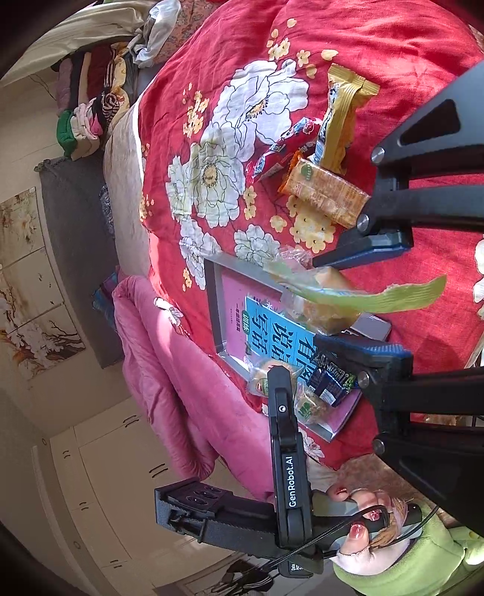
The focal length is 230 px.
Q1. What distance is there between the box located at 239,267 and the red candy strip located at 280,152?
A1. 17.3 cm

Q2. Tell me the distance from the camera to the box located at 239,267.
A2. 32.4 cm

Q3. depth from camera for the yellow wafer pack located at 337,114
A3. 12.1 cm

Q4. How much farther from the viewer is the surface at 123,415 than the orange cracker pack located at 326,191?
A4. 207.6 cm

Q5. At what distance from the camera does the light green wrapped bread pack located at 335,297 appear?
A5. 9.4 cm

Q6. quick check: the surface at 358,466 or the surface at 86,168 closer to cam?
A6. the surface at 358,466

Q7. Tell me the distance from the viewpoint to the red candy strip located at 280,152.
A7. 19.2 cm

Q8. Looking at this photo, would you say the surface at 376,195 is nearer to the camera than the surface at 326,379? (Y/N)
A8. Y

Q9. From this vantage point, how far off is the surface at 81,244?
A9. 147.3 cm

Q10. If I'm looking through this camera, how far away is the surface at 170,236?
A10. 53.3 cm

